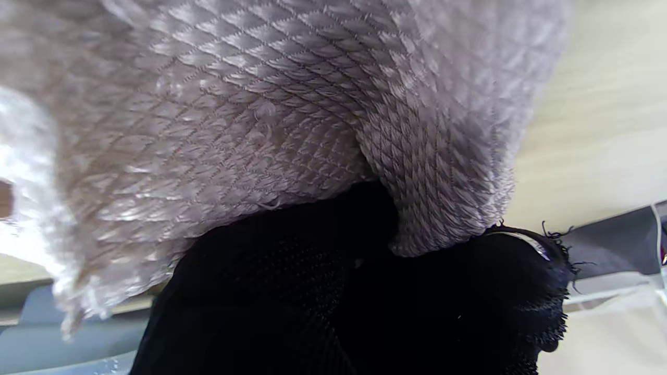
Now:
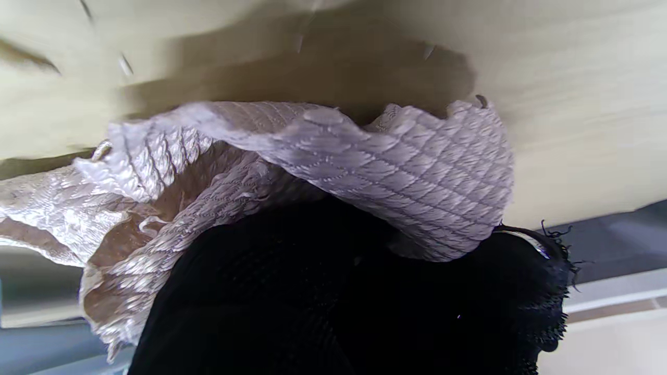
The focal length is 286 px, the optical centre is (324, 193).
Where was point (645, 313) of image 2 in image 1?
[571, 314]
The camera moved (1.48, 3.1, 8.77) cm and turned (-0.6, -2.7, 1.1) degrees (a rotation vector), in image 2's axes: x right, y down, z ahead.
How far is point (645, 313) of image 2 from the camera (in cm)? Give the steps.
Match in image 1: (571, 314)
Lens distortion: too large to triangulate
Depth by eye ≈ 38.5 cm
